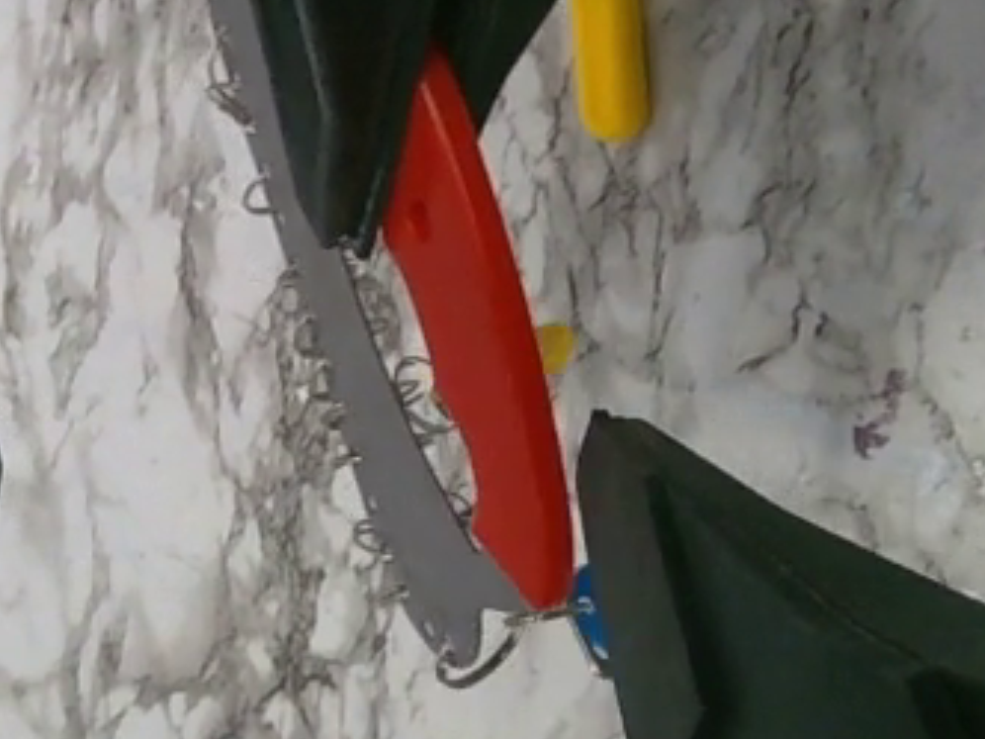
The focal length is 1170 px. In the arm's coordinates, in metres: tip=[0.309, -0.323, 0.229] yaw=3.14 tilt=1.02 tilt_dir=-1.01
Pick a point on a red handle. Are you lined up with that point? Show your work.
Red handle: pixel (443, 227)
Where the gripper would land if it went straight down: (442, 407)
Error right in the picture ~ 0.006 m
Error up in the picture ~ 0.027 m
Picture right, in the arm's axes = (cos(yaw), sin(yaw)) = (cos(3.14), sin(3.14)) = (-1.000, 0.002)
Picture up, in the arm's axes = (-sin(yaw), cos(yaw)) = (-0.002, -1.000)
Move = error right * picture right + error up * picture up = 0.006 * (-1.000, 0.002) + 0.027 * (-0.002, -1.000) = (-0.006, -0.027) m
Target = tip + move = (0.309, -0.323) + (-0.006, -0.027) = (0.303, -0.350) m
Length of the move = sqrt((-0.006)**2 + (-0.027)**2) = 0.028 m
Lined up (within 0.02 m)? 0.028 >= 0.02, so no
